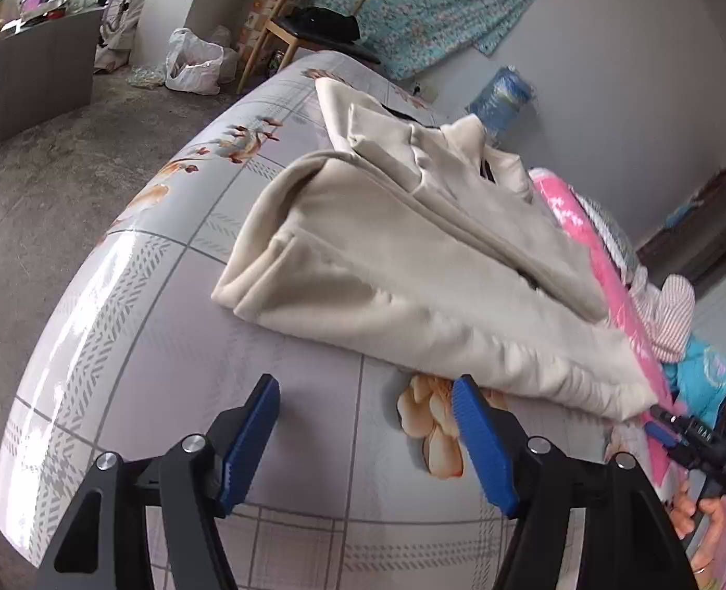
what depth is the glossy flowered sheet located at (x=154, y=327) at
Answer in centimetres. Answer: 10.8cm, roughly.
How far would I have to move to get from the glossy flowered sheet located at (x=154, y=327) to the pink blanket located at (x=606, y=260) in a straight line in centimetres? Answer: Roughly 76.8cm in a straight line.
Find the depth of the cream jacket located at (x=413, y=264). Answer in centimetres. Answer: Maybe 18.6cm.
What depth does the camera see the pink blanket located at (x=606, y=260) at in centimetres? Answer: That's 55.2cm.
